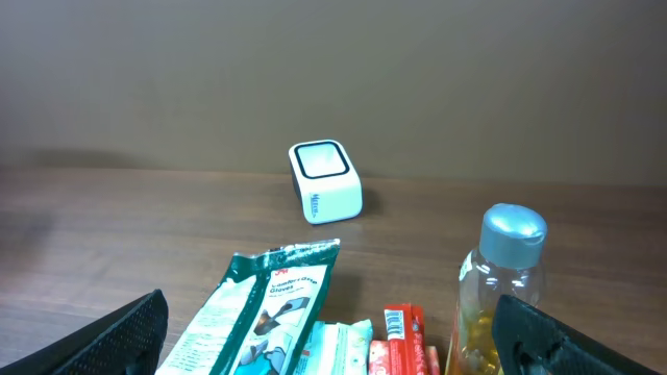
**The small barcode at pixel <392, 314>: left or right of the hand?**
right

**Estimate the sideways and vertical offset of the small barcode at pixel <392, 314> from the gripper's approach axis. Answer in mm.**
right: 53; down: 149

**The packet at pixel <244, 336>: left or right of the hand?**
left

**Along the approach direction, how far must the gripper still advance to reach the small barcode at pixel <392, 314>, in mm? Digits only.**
147

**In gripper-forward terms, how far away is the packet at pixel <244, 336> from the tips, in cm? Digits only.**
13.9

